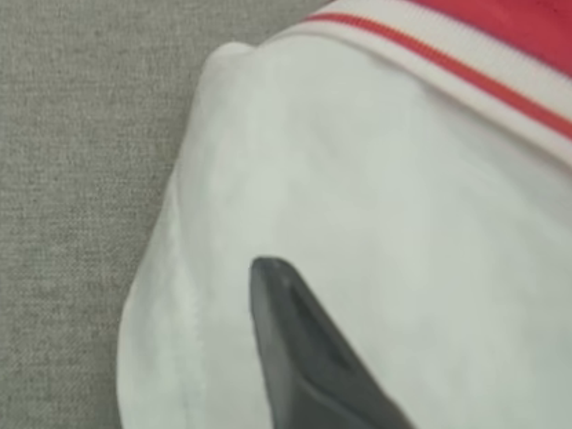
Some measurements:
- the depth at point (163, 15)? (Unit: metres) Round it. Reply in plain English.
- Point (163, 15) appears at a camera distance of 0.21 metres.
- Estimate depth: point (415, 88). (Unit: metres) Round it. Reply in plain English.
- Seen from the camera, point (415, 88) lies at a depth of 0.16 metres.
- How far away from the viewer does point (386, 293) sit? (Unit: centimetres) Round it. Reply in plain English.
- The distance between the lens and point (386, 293) is 15 centimetres.
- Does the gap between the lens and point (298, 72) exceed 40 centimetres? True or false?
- False
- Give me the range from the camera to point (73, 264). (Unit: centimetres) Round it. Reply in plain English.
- Relative to the camera, point (73, 264) sits at a depth of 16 centimetres.
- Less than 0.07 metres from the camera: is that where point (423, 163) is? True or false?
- False
